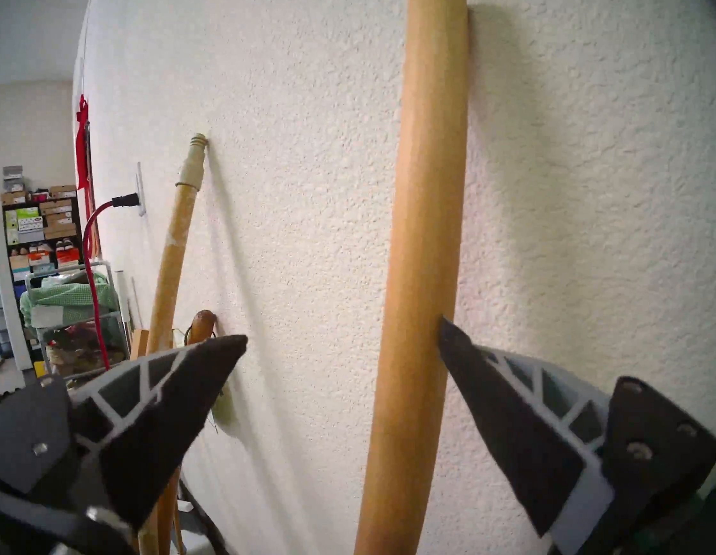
| point (199, 289)/point (642, 231) farther from lens | Point (199, 289) |
| the plain stick seen at (420, 212) distance from point (445, 413) | 145 millimeters |
| the plain stick seen at (420, 212) distance to camera | 127 millimeters |
| farther from lens, point (483, 165) or point (415, 148) | Point (483, 165) |
| direct distance point (239, 139)–point (199, 289) | 259 millimeters |
